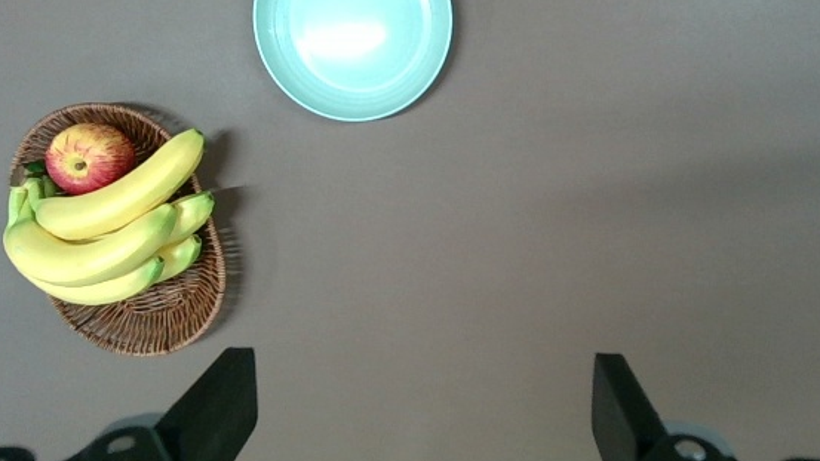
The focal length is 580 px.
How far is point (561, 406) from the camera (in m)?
0.651
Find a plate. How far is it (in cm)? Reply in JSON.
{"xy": [353, 11], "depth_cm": 58.0}
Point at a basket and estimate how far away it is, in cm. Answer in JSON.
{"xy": [162, 319], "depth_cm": 63.3}
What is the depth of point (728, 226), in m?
0.612
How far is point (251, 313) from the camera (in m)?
0.643
